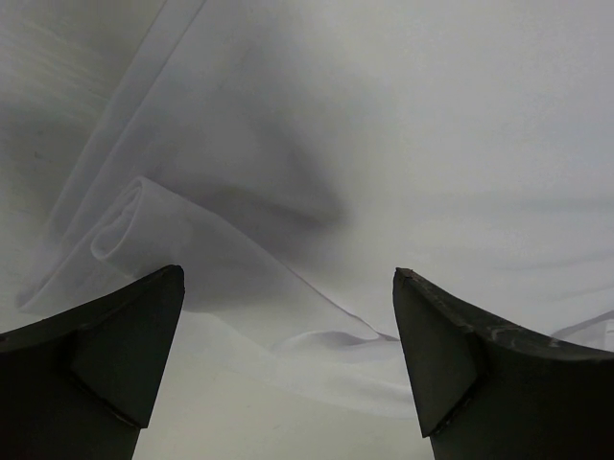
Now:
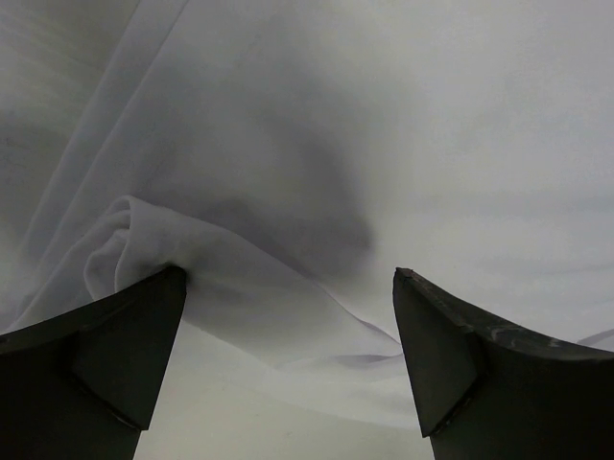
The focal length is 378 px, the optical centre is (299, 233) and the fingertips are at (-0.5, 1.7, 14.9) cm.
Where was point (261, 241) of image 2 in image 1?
[248, 229]
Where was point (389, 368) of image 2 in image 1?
[364, 353]
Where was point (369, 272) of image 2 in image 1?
[345, 261]
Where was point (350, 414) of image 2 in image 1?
[335, 401]
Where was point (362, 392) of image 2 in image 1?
[344, 378]
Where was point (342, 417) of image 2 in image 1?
[328, 404]
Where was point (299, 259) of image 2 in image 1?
[282, 249]
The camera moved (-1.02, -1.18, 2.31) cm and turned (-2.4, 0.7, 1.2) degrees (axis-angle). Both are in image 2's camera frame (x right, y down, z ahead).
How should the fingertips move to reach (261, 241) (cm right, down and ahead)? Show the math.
Same point in image 1: (248, 229)
Lens distortion: small
With the camera's turn undone = (248, 229) rotated by (2.4, -0.7, -1.2) degrees = (243, 214)
Disparity in y = 214 - 241 = -27 px
Pixels from centre = 214 - 233 = -19 px
Depth = (focal length × move down - pixels from centre × move ahead) / disparity = (378 × (-1.18) - (-19) × 2.31) / (-27) = (-446.04 - (-43.89)) / (-27) = -402.15 / (-27) = 14.9 cm
Right of the camera = (x - centre x) × depth / focal length = (261 - 299) × 14.9 / 378 = -1.5 cm
Down from the camera = (y - centre y) × depth / focal length = (241 - 233) × 14.9 / 378 = 0.3 cm
From the fingertips = (right, down, depth) - fingertips = (-1.5, 0.3, 14.9) - (-0.5, 1.7, 14.9) = (-1.0, -1.4, 0.0) cm
Between the fingers? maybe
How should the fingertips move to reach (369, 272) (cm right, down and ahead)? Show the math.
Same point in image 1: (345, 261)
Lens distortion: small
With the camera's turn undone = (345, 261) rotated by (2.4, -0.7, -1.2) degrees = (341, 244)
Disparity in x = 341 - 369 = -28 px
Pixels from centre = 341 - 299 = 42 px
Depth = (focal length × move right - pixels from centre × move ahead) / disparity = (378 × (-1.02) - 42 × 2.31) / (-28) = (-385.56 - 97.02) / (-28) = -482.58 / (-28) = 17.2 cm
Right of the camera = (x - centre x) × depth / focal length = (369 - 299) × 17.2 / 378 = 3.2 cm
Down from the camera = (y - centre y) × depth / focal length = (272 - 233) × 17.2 / 378 = 1.8 cm
From the fingertips = (right, down, depth) - fingertips = (3.2, 1.8, 17.2) - (-0.5, 1.7, 14.9) = (3.7, 0.1, 2.3) cm
Between the fingers? no
